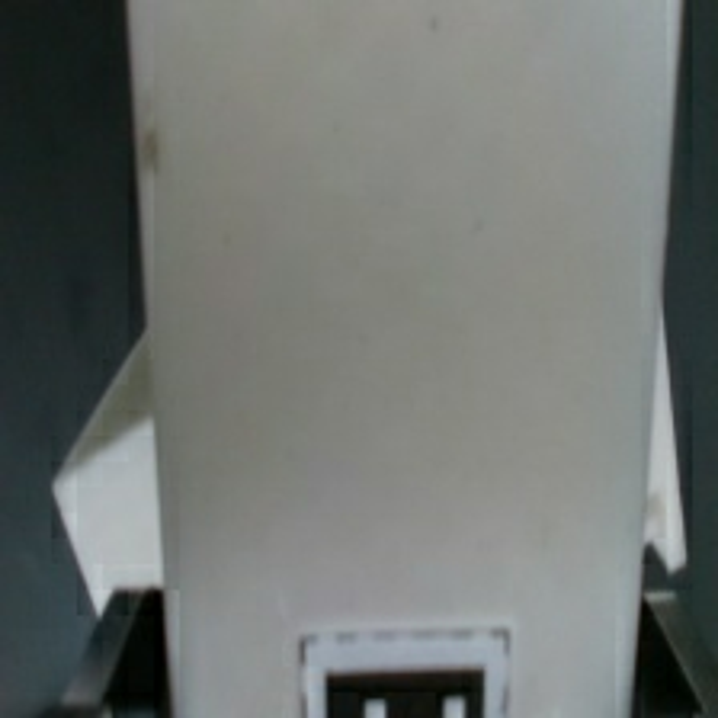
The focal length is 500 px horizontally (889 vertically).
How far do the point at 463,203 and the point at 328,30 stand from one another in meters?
0.02

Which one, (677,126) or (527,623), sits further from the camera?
(677,126)

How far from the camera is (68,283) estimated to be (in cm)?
23.1

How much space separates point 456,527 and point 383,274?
2.3 cm

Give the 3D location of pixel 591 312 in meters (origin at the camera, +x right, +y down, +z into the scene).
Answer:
(0.031, -0.003, 0.070)

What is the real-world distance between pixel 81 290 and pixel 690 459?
29.8cm

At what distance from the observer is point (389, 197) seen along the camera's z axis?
0.07 m

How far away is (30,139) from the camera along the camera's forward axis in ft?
0.72

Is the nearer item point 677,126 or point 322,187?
point 322,187

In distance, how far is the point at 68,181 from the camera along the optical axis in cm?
22.3

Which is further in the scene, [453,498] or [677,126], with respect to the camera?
[677,126]

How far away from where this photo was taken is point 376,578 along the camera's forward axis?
0.243 feet

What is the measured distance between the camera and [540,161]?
0.07m

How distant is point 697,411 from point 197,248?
26.3cm

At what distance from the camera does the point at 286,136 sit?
0.07 meters

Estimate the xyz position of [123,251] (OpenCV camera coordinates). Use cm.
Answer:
(-10.9, -2.6, 22.9)

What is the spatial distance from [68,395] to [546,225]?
0.787 feet

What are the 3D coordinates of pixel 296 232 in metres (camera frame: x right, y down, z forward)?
(-0.009, -0.009, 0.068)

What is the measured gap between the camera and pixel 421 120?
0.07 meters

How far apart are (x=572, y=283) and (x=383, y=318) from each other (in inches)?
1.02

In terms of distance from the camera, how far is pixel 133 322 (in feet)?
0.77
